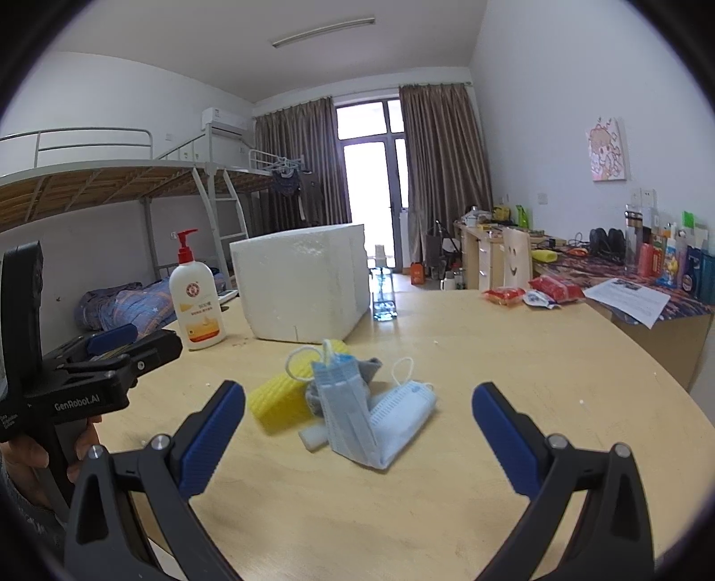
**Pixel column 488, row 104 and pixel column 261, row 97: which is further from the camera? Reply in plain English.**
Pixel column 261, row 97 is farther.

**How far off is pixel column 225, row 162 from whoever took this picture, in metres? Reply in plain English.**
Somewhere near 3.08 metres.

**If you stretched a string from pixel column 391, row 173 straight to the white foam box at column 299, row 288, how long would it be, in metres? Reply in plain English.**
They're about 3.64 metres apart.

